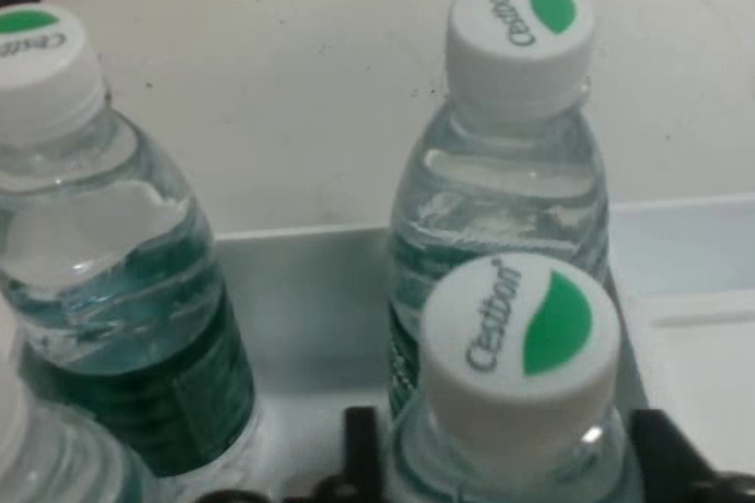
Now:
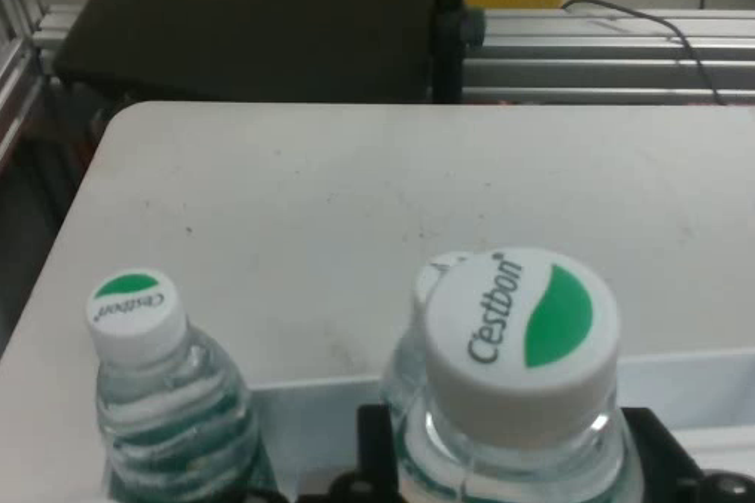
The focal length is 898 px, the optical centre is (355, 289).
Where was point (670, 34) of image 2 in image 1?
out of view
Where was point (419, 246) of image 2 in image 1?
[431, 103]
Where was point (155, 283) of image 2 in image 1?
[55, 21]
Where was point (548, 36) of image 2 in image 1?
out of view
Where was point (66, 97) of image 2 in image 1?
out of view
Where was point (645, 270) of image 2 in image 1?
[713, 127]
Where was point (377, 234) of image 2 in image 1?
[380, 90]
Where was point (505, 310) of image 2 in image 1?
moved
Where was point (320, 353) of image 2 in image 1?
[310, 225]
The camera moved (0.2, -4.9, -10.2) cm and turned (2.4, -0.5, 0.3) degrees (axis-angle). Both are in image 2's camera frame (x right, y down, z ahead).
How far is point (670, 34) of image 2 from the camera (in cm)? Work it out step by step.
In image 1: out of view, so can't triangulate
Depth by eye ≈ 77.5 cm
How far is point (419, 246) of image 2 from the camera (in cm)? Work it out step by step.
In image 1: (431, 103)
Lens distortion: small
Corrected for the turn = (431, 103) rotated by (-2.4, 0.5, -0.3) degrees = (437, 141)
Parallax in y = 141 − 246 = -105 px
Pixels from centre = 141 − 289 = -148 px
Depth = (focal length × move down − pixels from centre × move ahead) / parallax = (898 × (-4.9) − (-148) × (-10.2)) / (-105) = (-4400.2 − 1509.6) / (-105) = -5909.8 / (-105) = 56.3 cm
